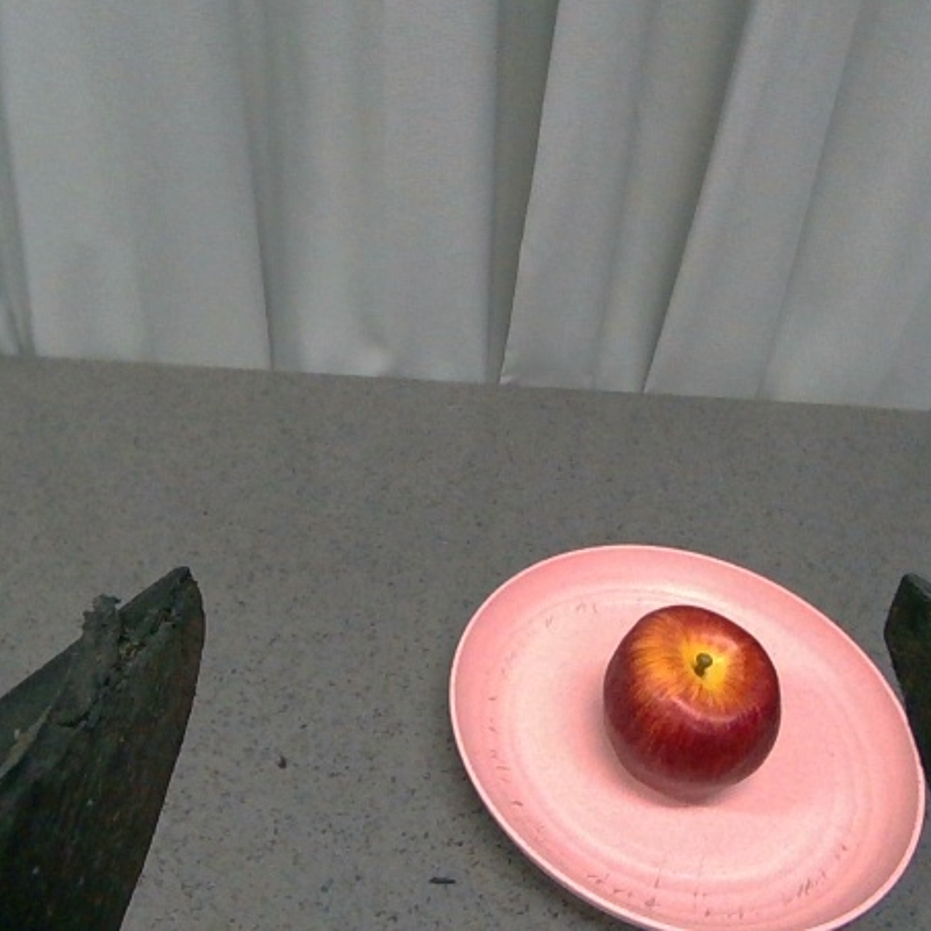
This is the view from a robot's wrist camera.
* **the apple width (real):** 8 cm.
